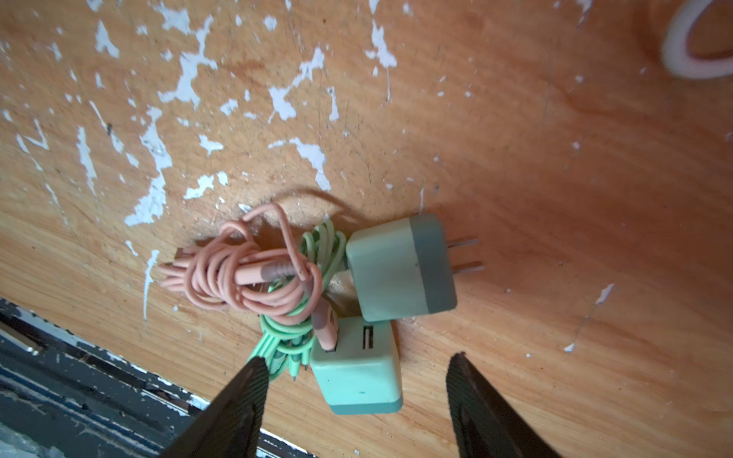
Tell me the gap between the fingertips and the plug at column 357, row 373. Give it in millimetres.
approx 33mm
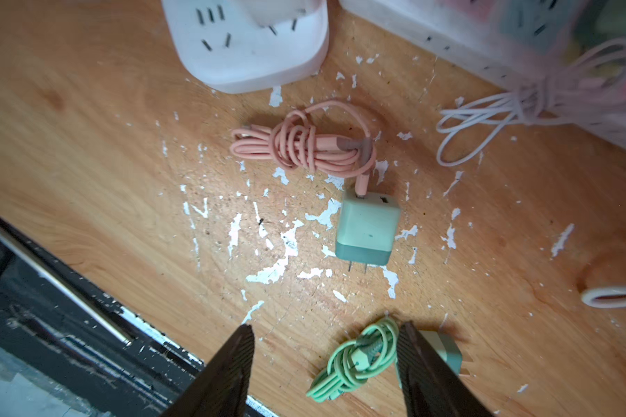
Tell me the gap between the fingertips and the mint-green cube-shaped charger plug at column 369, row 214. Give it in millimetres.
approx 87mm
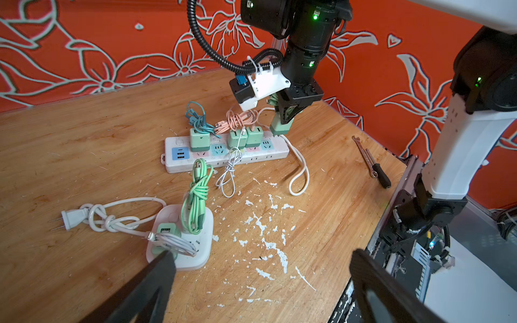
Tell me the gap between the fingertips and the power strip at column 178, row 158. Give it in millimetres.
approx 359mm
